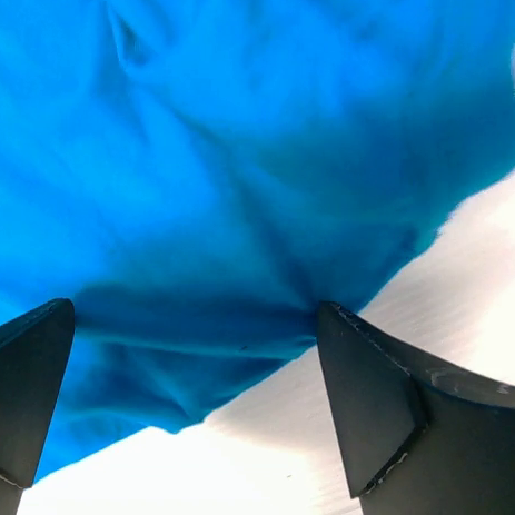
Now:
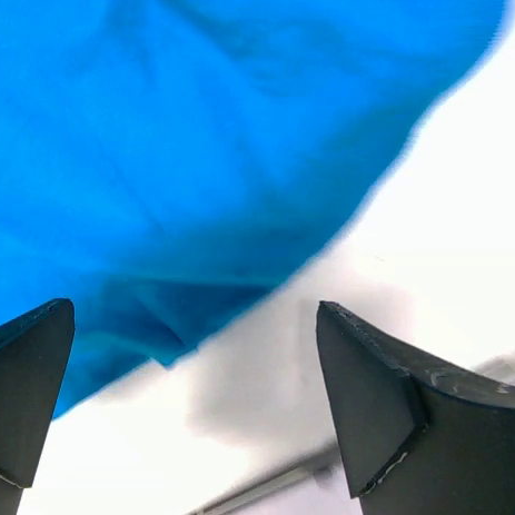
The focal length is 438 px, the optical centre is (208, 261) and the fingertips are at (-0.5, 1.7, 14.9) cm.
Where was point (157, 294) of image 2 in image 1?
[155, 361]
